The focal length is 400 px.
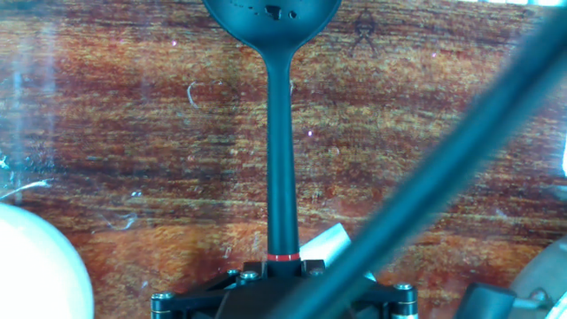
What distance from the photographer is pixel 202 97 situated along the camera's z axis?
1.080 ft

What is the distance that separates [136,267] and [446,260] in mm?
263

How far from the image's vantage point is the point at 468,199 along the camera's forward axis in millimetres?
335

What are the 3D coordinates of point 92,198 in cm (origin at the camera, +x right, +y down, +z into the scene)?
(-16.3, 2.8, 33.7)

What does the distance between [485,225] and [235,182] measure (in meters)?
0.213

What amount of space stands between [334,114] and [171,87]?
13.6 centimetres

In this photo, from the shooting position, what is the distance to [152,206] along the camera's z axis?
33.7cm

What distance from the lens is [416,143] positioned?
1.088ft

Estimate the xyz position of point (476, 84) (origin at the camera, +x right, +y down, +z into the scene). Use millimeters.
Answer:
(154, -66, 328)

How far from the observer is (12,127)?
33.2 cm

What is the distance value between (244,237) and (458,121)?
0.200 metres

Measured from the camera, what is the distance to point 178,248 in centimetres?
34.0

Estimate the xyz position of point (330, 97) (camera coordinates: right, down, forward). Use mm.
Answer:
(36, -55, 329)

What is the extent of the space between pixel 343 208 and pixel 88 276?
210mm

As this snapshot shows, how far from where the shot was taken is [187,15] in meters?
0.323

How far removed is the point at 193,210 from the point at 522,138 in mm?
279

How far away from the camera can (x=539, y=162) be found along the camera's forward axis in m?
0.333

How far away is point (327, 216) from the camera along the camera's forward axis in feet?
1.107
